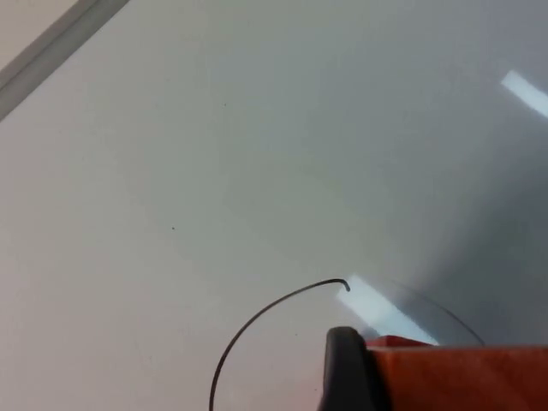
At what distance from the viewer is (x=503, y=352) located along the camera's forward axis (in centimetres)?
10.1

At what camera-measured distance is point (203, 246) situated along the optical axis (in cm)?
21.2

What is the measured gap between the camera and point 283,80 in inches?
9.42

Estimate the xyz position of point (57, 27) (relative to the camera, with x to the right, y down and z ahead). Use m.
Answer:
(-0.101, -0.087, 0.245)

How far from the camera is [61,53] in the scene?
9.44 inches

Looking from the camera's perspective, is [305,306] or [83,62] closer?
[305,306]

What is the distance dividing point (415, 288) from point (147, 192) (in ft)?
0.382

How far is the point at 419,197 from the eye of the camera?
0.736ft

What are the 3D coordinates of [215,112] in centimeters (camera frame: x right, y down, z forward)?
(-2.7, -4.5, 23.2)

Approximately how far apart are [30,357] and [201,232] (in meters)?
0.078

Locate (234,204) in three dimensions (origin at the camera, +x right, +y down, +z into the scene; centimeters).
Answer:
(-1.8, -0.5, 21.9)

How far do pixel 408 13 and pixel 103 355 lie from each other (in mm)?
205

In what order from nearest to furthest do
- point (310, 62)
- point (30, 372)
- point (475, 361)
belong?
point (475, 361) < point (30, 372) < point (310, 62)

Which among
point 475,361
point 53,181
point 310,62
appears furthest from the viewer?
point 310,62

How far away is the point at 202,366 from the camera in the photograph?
0.197 m

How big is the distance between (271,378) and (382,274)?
0.198 ft

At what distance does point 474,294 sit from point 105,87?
18.0 cm

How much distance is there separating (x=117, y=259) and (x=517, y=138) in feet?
0.592

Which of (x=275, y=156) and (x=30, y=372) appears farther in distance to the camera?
(x=275, y=156)

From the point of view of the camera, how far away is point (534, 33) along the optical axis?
255 millimetres

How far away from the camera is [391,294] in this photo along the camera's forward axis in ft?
0.689

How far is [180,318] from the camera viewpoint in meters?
0.203

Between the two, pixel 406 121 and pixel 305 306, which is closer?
pixel 305 306
